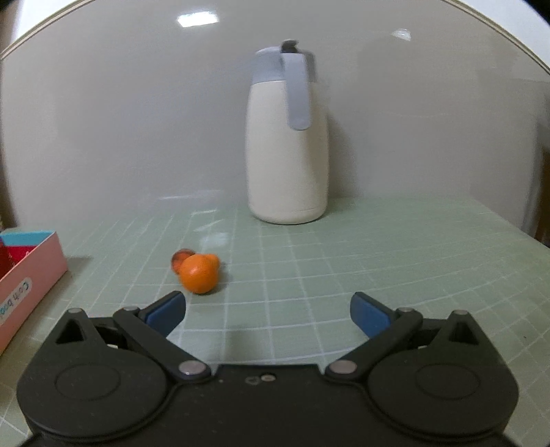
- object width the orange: 1.6 inches
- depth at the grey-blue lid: 11.9 inches
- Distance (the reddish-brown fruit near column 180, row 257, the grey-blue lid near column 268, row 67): 10.8 inches
